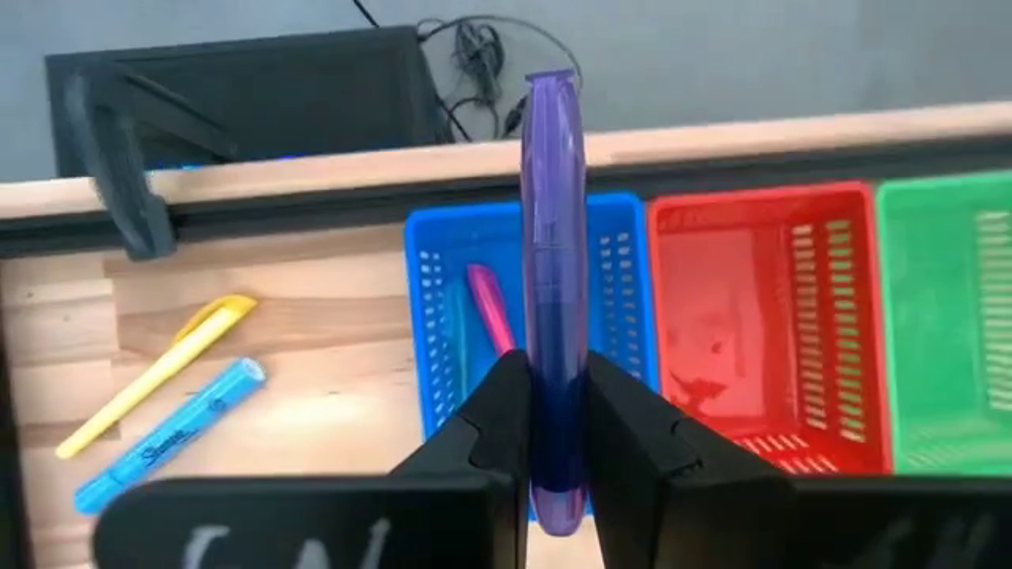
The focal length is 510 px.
the purple marker seen at (x=554, y=171) width, estimated - 1.1 centimetres
farther from viewpoint the blue bin vs the purple marker seen at (x=554, y=171) - the blue bin
length of the purple marker seen at (x=554, y=171) - 8.5 centimetres
straight-line distance the purple marker seen at (x=554, y=171) to the blue bin seen at (x=459, y=236) - 17.7 centimetres
